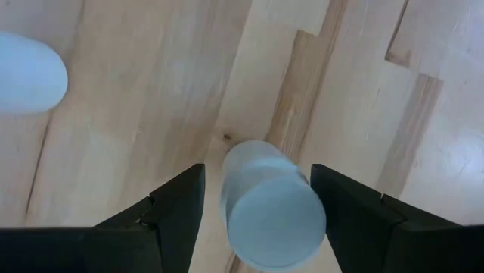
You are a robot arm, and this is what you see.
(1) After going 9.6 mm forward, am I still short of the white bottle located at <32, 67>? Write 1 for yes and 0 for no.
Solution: 1
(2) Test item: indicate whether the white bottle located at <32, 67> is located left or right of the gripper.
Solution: The answer is left.
